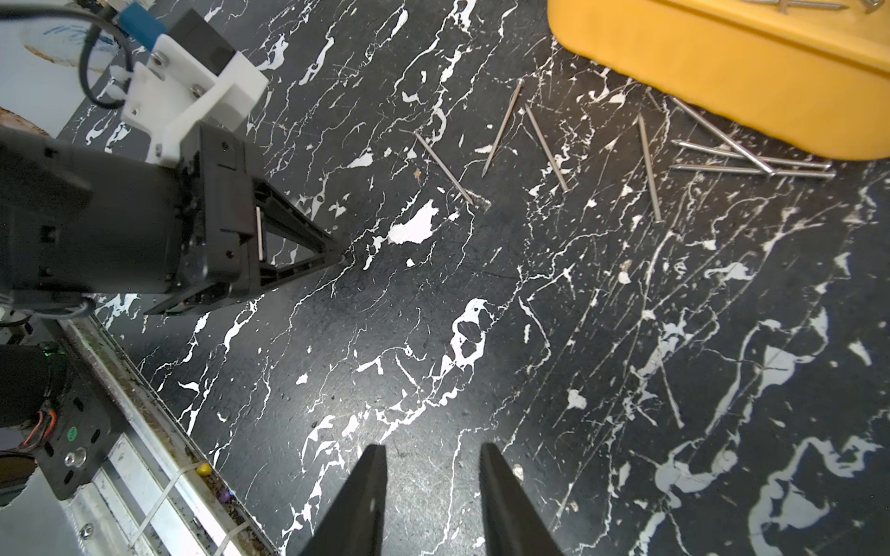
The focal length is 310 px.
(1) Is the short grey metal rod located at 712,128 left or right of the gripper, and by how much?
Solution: 0.169 metres right
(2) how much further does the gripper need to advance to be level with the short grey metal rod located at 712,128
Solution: 0.148 metres
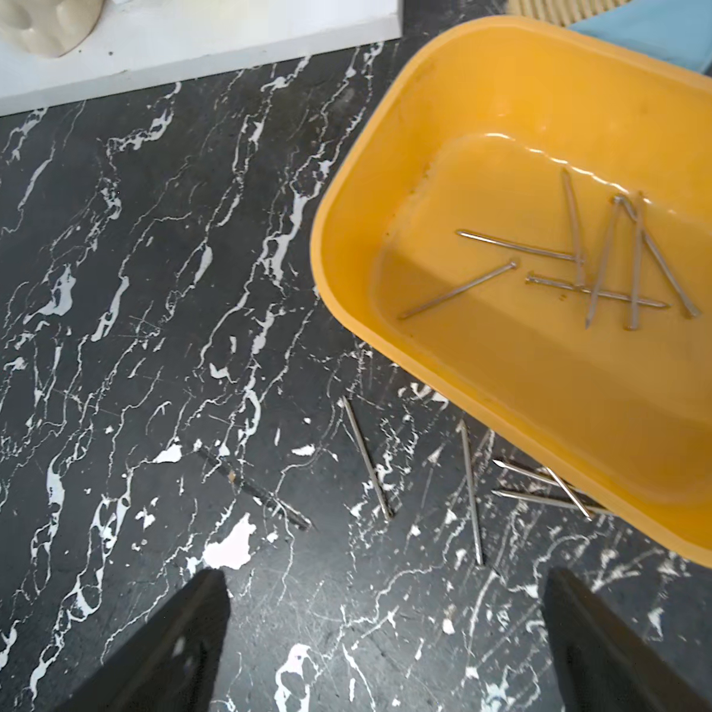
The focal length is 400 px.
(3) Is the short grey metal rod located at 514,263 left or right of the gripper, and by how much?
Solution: 0.075 metres right
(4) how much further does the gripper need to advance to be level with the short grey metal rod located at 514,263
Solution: 0.175 metres
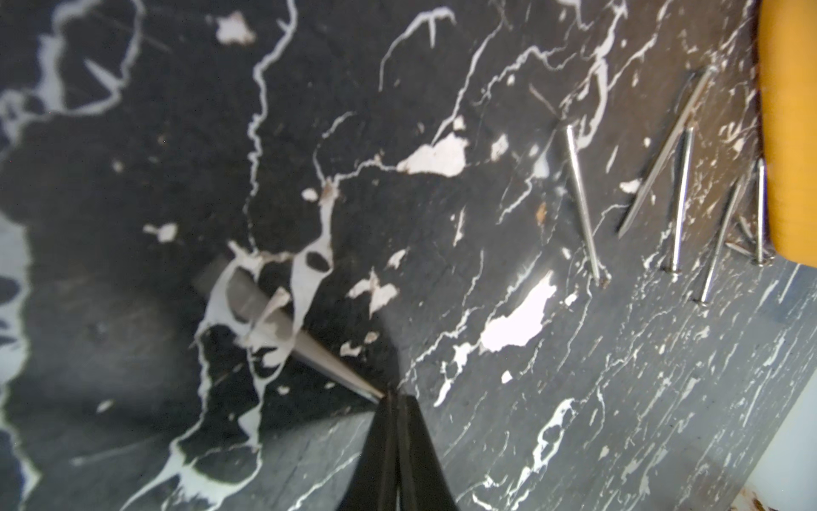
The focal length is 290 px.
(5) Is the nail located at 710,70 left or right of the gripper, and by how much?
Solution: 0.127 metres right
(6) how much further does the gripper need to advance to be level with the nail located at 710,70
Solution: 0.071 metres
